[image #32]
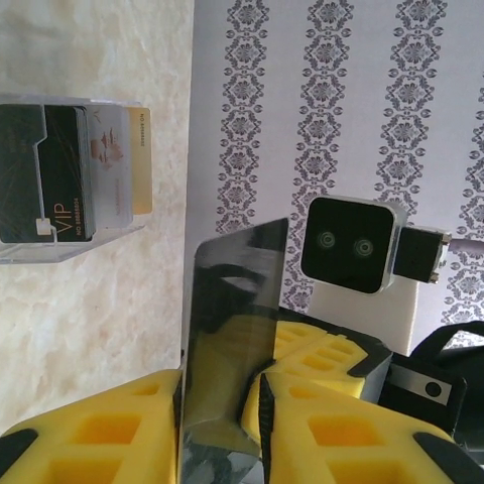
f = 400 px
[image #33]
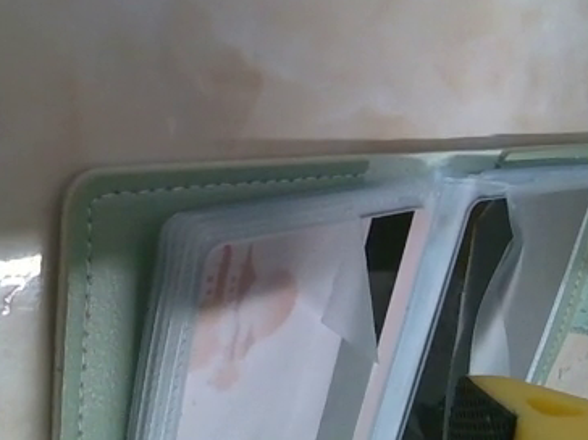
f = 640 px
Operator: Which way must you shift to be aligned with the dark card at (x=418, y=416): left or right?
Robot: Right.
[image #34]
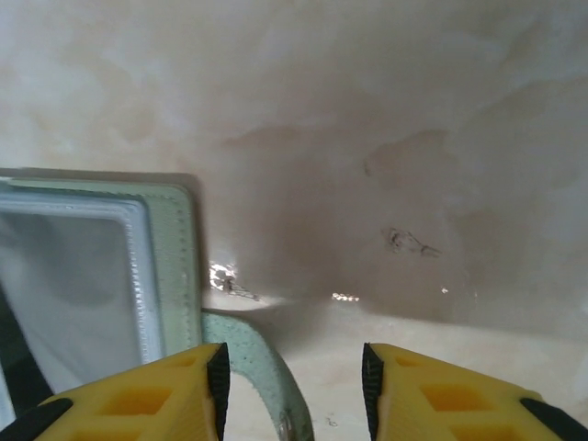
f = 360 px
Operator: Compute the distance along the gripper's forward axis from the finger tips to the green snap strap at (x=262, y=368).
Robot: About 1.3 cm.
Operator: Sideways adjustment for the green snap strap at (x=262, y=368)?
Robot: 1.1 cm to the left.
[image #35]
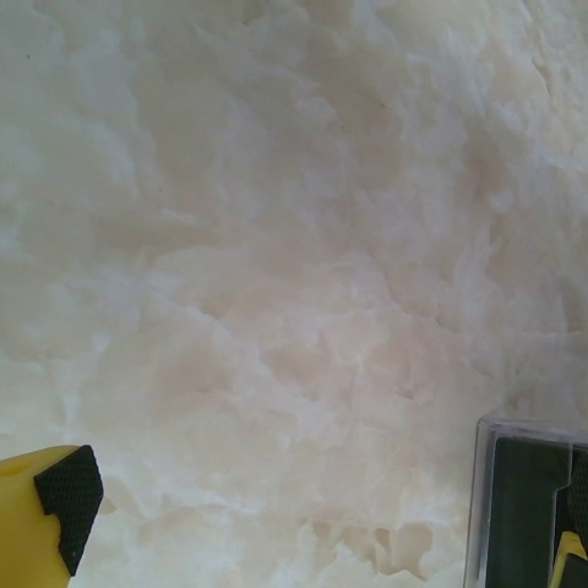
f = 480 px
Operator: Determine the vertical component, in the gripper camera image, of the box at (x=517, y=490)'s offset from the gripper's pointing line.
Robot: 14.5 cm down.
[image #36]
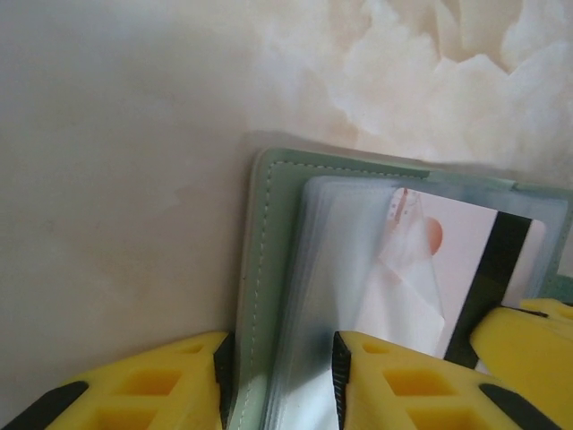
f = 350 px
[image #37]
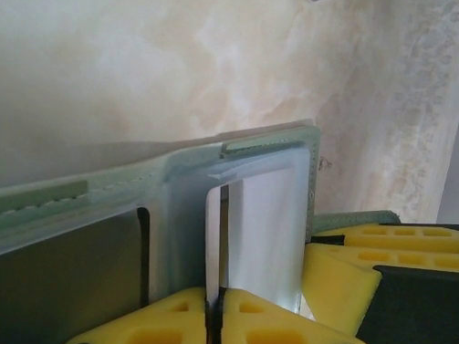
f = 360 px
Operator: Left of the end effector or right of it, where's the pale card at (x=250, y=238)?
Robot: Right.
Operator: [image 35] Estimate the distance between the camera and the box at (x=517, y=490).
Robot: About 27.1 cm.
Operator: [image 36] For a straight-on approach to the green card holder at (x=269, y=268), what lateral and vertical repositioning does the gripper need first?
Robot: 0.3 cm to the left, 2.3 cm up.
